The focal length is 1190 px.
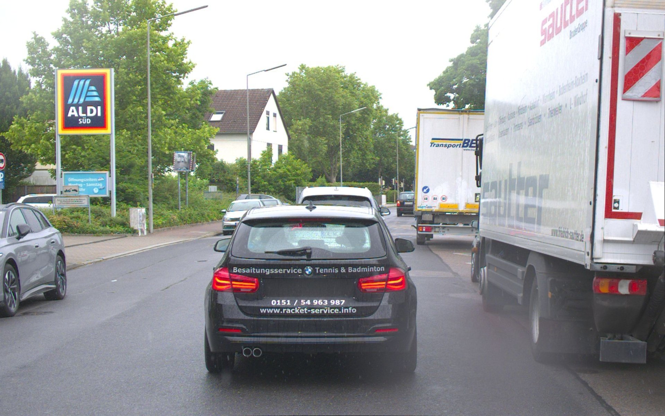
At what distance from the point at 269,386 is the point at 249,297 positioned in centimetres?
70

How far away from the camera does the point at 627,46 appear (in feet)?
26.3

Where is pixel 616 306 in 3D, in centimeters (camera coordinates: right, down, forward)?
(200, 71, 829)

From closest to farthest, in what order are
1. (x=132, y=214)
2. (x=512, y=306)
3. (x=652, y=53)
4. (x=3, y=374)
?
(x=652, y=53) < (x=3, y=374) < (x=512, y=306) < (x=132, y=214)

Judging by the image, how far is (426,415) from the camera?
28.5 ft

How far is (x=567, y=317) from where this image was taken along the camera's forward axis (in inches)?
406

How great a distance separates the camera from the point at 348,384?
31.5 ft

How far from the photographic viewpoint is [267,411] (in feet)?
28.9

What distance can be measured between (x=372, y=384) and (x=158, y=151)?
45.8 meters

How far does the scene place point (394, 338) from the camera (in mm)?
9102

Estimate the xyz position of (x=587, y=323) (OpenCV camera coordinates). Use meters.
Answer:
(2.24, 1.04, 10.34)

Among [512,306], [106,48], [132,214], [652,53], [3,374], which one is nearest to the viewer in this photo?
[652,53]

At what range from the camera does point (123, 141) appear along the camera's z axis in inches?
1772

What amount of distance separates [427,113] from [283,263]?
2328 centimetres

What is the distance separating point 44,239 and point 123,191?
91.9 feet

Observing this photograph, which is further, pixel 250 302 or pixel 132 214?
pixel 132 214

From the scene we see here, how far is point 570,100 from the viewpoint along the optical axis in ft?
32.1

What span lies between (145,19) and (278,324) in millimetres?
48452

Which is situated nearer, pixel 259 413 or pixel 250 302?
pixel 259 413

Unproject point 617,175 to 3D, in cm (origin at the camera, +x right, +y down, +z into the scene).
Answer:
(195, -19, 806)

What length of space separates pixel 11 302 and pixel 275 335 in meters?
7.24

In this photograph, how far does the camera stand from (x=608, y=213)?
26.4 feet
